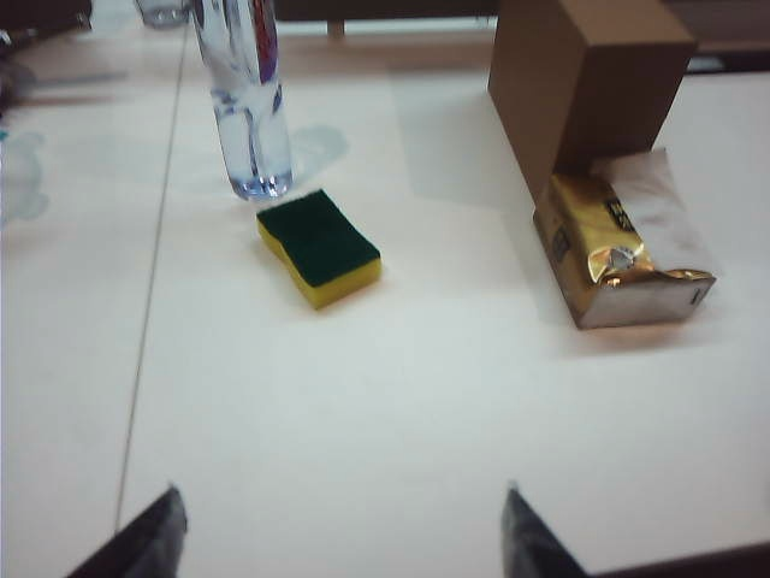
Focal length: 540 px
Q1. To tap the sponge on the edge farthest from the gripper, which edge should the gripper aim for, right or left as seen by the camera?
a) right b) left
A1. b

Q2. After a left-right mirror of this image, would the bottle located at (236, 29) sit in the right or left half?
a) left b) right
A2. b

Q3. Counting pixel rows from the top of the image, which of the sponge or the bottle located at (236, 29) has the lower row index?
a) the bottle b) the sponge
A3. a

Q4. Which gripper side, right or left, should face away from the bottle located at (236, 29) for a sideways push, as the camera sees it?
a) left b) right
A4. b

